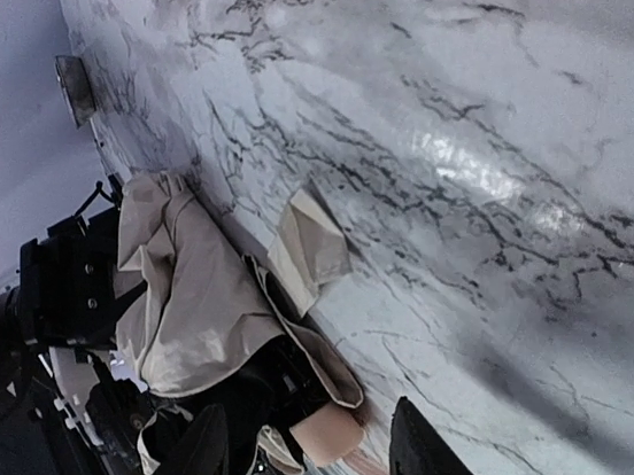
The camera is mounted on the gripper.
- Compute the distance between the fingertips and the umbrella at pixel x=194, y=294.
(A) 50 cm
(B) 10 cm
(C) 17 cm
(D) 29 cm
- B
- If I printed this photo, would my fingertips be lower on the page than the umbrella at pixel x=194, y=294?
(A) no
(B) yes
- B
